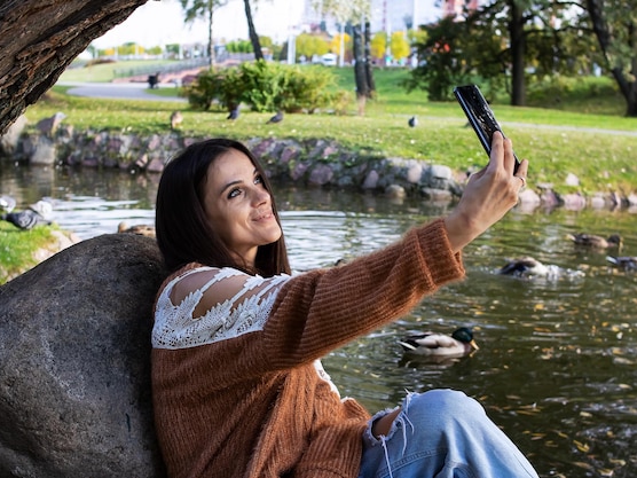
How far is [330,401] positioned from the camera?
3.17 meters

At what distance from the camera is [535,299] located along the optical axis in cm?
955

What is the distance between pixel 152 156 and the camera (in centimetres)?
1975

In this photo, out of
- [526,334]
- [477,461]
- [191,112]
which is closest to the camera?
[477,461]

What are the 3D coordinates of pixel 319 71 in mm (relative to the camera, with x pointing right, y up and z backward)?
(14, 4241, -26516)

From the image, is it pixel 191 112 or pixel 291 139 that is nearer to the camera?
pixel 291 139

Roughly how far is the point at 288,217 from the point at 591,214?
484 cm

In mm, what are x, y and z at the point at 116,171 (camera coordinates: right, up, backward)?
(-3755, 1255, -19402)

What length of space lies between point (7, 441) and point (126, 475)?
367mm

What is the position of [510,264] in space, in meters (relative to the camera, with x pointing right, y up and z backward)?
(1.91, -0.25, -10.45)

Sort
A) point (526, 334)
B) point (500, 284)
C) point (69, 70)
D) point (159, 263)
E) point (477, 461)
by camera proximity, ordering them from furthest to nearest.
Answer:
point (69, 70), point (500, 284), point (526, 334), point (159, 263), point (477, 461)

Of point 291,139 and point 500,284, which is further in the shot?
point 291,139

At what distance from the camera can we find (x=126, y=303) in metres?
3.36

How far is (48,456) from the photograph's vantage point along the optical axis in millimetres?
3093

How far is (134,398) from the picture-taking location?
3.19 m

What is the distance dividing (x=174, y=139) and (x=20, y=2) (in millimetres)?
17466

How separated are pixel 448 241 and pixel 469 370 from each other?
4.93 metres

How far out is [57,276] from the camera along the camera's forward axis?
3.36 metres

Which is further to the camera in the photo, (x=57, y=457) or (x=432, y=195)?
(x=432, y=195)

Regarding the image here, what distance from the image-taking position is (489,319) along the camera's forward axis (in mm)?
8766

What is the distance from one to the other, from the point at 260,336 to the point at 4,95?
107 cm

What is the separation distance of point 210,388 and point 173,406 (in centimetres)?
18

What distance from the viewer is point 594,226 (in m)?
14.4
